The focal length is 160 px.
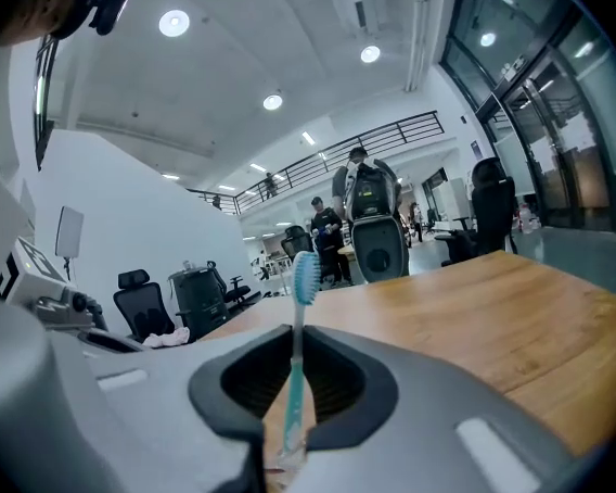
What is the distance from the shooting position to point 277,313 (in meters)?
0.56

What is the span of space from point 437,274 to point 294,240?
1.78 meters

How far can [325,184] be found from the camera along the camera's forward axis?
4737mm

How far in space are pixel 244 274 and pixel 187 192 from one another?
7.268ft

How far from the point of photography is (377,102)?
13.040ft

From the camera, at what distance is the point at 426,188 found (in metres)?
5.85

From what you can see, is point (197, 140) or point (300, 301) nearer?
point (300, 301)

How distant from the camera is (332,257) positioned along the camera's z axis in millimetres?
2347

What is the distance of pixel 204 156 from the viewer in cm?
542.2

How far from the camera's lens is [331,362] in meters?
0.08

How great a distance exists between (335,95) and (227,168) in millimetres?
5100

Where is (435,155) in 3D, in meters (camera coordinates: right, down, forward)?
(3.659, -2.550, 3.641)

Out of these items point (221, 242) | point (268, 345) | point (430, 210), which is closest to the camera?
point (268, 345)

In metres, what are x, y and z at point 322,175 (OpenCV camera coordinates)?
(0.453, -2.134, 4.656)

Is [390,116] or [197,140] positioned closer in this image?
[390,116]

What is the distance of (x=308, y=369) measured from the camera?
0.10 m

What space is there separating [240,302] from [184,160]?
246.72 inches
